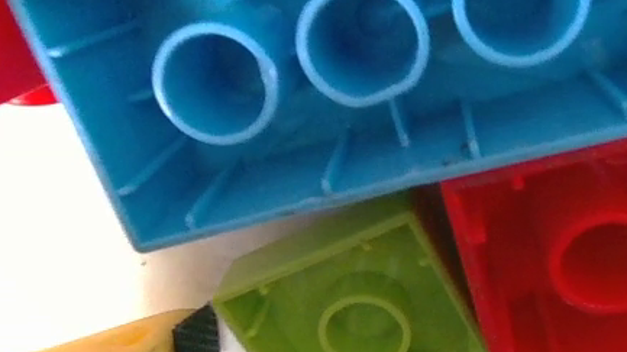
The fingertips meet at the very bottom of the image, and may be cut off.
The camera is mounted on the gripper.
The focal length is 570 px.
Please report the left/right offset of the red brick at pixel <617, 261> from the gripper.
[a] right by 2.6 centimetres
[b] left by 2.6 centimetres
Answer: a
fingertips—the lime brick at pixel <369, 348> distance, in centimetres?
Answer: 1.2 centimetres
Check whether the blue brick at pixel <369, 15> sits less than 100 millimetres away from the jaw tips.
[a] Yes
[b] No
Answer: a
